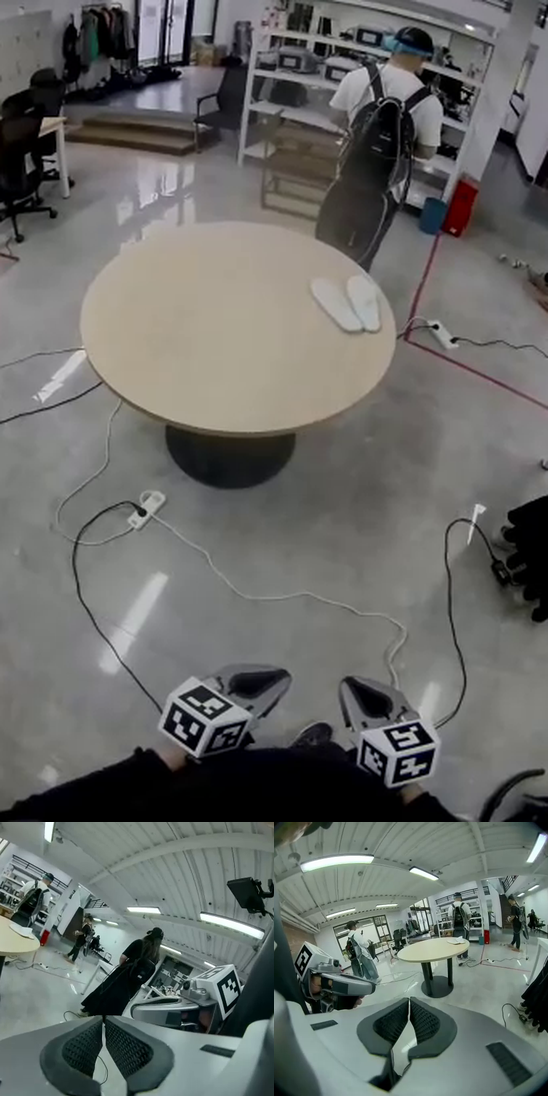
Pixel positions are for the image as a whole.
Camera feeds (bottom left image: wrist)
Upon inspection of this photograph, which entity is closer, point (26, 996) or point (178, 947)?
point (26, 996)

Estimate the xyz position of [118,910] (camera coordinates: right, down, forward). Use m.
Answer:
(-0.779, -2.220, 4.708)

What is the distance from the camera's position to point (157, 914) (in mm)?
3665

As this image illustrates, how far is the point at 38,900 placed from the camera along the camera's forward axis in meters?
1.057

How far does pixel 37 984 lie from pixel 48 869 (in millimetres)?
9323

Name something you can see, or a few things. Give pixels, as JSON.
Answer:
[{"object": "slippers", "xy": [23, 930]}]

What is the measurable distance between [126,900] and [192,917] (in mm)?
2317

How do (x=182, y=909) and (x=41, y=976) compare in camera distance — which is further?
(x=182, y=909)

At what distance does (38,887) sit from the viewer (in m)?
1.040

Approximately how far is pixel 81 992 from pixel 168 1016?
2075mm

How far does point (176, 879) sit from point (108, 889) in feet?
8.366

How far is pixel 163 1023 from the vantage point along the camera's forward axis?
0.162 m

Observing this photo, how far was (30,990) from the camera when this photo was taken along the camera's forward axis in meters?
0.936

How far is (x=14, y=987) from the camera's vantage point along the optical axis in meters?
0.748

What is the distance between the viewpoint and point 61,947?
144.46 inches

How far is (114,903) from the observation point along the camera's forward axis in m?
4.420

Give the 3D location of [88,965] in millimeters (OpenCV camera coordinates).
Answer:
(-1862, 261, 3855)

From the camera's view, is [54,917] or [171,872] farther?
[54,917]
